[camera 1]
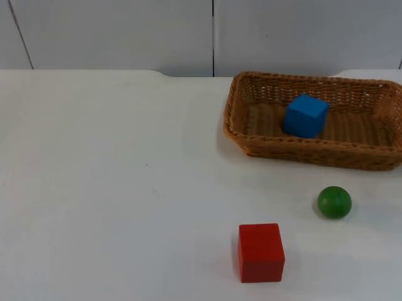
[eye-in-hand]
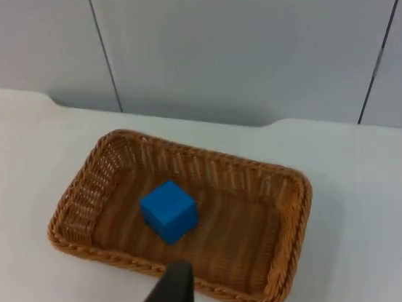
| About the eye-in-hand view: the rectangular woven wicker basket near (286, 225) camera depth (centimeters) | 55.0 |
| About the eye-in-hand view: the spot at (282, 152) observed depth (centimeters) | 67.7 |
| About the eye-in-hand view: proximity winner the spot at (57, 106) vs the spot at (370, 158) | spot at (370, 158) |
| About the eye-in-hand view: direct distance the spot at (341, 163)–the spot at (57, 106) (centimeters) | 48.5 |
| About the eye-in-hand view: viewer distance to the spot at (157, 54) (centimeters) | 68.6 |
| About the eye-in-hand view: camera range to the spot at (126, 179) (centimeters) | 64.5 |
